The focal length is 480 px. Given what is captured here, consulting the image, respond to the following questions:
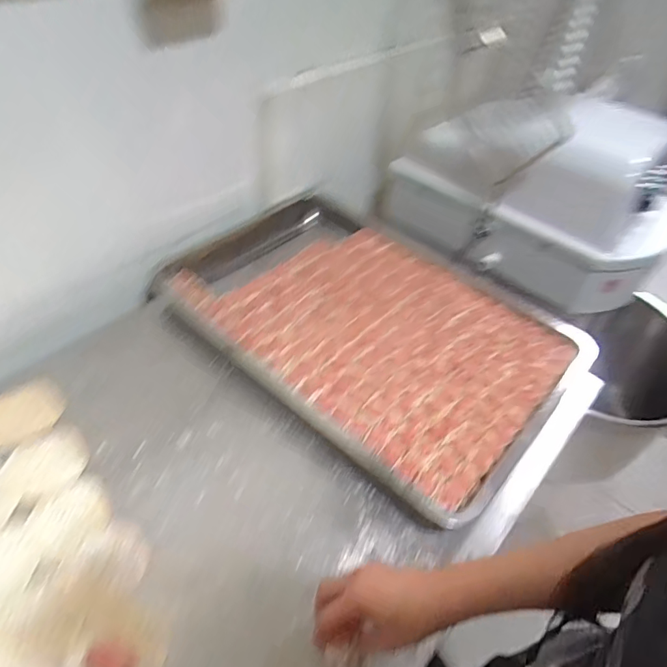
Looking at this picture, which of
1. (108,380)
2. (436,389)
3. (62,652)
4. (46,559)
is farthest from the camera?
(108,380)

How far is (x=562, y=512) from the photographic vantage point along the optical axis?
4.779 feet

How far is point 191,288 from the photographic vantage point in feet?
2.387

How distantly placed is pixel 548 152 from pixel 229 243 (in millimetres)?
565

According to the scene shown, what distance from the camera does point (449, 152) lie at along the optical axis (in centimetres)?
86.4

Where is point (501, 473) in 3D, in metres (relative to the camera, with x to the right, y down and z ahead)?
(0.198, 0.165, 0.563)

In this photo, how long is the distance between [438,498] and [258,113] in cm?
60.7

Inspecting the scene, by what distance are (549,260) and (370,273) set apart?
1.062 ft

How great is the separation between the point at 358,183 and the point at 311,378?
2.688 ft

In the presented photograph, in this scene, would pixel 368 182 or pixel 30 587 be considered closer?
pixel 30 587

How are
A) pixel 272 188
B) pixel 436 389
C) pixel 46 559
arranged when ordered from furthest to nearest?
1. pixel 272 188
2. pixel 436 389
3. pixel 46 559

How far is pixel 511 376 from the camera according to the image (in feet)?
2.159

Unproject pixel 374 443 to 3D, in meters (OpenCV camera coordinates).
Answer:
(0.050, 0.132, 0.574)

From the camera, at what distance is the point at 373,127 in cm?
113.6

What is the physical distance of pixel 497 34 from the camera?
0.680m

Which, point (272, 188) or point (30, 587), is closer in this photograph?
point (30, 587)

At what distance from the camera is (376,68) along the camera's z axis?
3.085 ft

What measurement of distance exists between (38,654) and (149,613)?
0.097 m

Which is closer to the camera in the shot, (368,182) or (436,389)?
(436,389)

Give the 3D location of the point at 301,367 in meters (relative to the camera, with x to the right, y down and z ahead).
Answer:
(-0.043, 0.047, 0.650)

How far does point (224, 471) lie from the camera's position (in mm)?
568

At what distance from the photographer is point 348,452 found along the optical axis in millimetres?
568

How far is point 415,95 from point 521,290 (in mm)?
459
